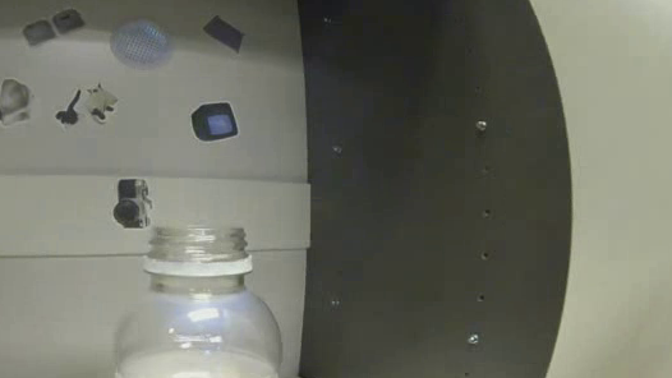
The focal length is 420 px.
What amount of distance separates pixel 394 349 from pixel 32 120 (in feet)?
1.333

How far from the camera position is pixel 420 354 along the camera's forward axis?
31.4 centimetres

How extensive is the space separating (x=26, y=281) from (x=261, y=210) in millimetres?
247

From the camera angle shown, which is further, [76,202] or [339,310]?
[339,310]

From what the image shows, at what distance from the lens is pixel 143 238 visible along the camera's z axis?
0.338 m

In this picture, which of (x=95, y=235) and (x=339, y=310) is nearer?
(x=95, y=235)

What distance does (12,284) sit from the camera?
25.6 centimetres

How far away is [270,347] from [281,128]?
1.153 feet

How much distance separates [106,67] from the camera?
1.128 feet

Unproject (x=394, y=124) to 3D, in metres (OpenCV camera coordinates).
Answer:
(0.055, -0.066, 0.367)

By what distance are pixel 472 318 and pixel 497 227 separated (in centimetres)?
7.6

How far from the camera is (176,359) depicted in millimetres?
113

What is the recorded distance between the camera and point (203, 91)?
1.326ft

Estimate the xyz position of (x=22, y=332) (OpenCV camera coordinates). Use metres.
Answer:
(-0.266, 0.142, 0.256)

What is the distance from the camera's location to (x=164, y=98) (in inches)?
14.81

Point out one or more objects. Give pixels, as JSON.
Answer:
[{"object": "cabinet door", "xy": [658, 192]}]

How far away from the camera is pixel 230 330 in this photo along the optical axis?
12.4cm
